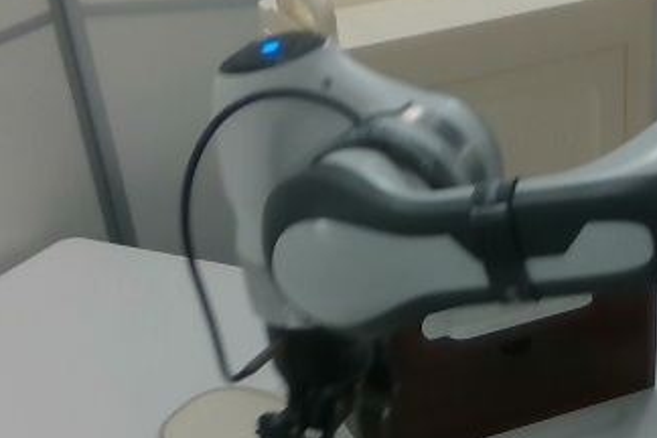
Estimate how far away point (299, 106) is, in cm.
72.9
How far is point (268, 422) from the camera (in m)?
0.853
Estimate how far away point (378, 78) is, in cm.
73.7
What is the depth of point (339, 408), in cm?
88.2
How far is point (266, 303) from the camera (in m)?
0.815
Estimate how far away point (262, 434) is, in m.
0.857
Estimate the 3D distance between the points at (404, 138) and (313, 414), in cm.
24.3
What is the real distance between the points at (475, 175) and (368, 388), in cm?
23.8
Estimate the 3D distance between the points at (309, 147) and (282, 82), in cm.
4.3
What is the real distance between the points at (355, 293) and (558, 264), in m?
0.111
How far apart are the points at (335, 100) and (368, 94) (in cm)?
2.0
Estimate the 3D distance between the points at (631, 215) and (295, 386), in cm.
33.0
